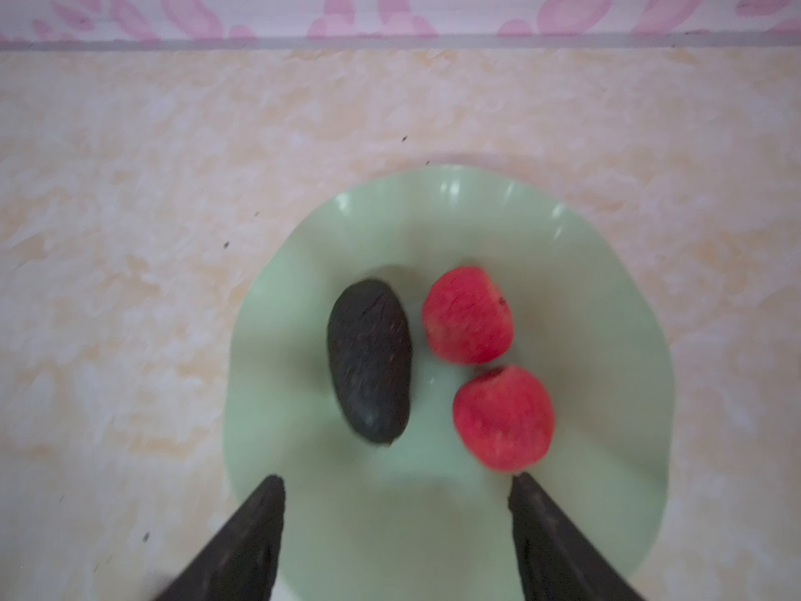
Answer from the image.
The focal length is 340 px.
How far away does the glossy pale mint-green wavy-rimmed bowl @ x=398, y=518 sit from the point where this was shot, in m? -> The glossy pale mint-green wavy-rimmed bowl @ x=398, y=518 sits about 0.191 m away.
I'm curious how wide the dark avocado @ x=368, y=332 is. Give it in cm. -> Around 4.9 cm across.
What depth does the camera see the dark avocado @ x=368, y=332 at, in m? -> I'd estimate 0.192 m.
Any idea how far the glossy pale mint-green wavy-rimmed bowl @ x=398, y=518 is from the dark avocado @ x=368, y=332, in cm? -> Roughly 10.0 cm in a straight line.
